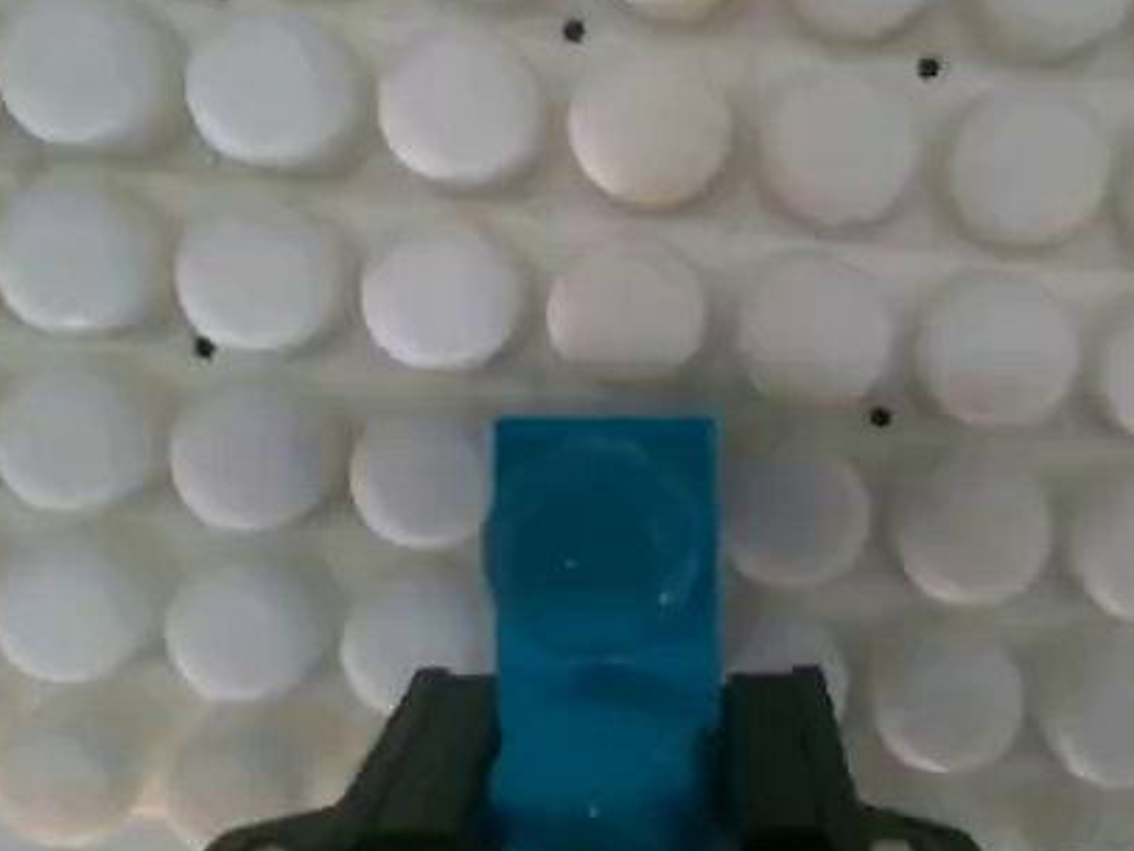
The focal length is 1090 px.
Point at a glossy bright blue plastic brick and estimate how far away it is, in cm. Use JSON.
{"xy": [603, 650], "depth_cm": 12.8}
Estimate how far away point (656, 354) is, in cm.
18.2
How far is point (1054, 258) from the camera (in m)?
0.18
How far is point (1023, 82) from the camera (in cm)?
17.8
